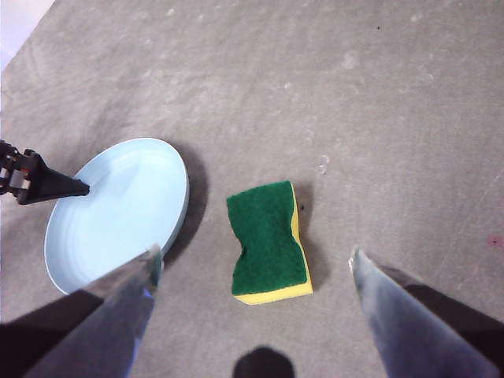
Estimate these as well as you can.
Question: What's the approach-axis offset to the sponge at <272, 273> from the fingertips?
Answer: 13.0 cm

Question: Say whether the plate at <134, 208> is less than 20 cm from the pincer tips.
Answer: no

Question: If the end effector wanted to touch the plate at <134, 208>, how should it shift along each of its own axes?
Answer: left by 14.7 cm, down by 10.4 cm, forward by 27.3 cm

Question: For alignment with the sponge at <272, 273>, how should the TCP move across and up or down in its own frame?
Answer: right by 1.2 cm, down by 9.8 cm

